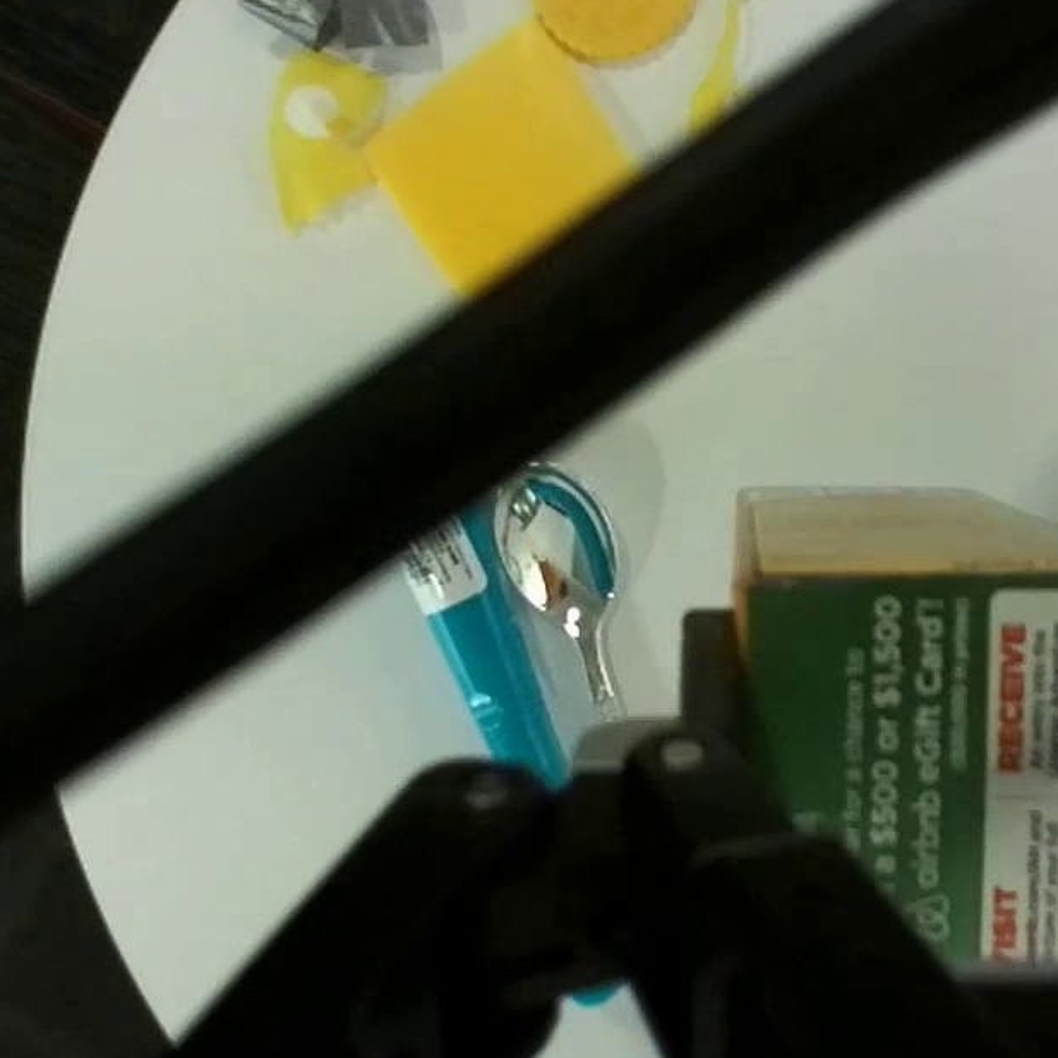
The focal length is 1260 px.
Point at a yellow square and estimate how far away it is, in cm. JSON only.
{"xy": [496, 160], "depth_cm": 36.6}
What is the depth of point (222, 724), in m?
0.408
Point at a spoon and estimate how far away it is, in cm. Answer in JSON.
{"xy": [556, 532], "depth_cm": 37.0}
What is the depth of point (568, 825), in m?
0.121
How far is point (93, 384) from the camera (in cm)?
39.1
